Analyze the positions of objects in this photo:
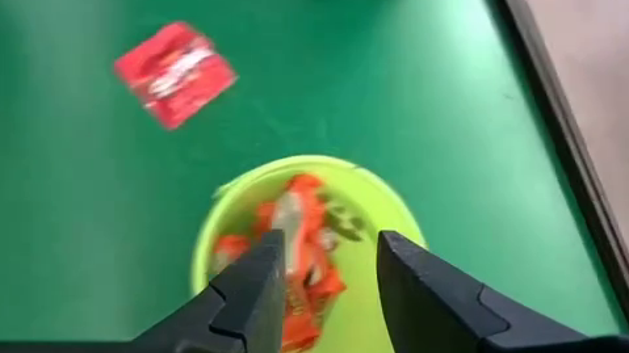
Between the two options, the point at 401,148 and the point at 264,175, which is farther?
the point at 401,148

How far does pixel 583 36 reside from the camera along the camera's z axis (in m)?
1.873

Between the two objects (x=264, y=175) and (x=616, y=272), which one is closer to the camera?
(x=264, y=175)

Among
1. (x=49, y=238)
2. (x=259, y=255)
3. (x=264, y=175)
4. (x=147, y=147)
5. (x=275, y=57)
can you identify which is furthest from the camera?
(x=275, y=57)

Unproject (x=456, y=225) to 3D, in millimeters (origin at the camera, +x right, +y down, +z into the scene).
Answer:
(141, 48, 428)

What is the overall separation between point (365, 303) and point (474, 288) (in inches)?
9.96

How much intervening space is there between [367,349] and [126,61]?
0.993ft

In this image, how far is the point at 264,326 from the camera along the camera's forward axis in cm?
7.2

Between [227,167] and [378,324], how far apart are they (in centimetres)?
18.1

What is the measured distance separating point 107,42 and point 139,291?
0.216 meters

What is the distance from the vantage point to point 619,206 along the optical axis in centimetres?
167.6

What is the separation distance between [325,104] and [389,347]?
236mm

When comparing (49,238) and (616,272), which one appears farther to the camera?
(616,272)

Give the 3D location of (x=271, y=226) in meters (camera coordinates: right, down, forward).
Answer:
(-0.032, 0.037, 0.312)

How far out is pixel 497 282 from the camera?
42.6cm

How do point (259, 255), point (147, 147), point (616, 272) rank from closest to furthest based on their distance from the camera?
point (259, 255)
point (147, 147)
point (616, 272)

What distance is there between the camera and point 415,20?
480 mm

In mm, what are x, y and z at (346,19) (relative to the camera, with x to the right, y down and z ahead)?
(33, -165, 452)

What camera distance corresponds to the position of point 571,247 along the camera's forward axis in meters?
0.466

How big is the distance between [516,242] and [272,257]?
16.62 inches

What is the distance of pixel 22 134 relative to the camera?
0.328 m

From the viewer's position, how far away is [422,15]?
485mm

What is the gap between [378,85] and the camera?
1.452ft
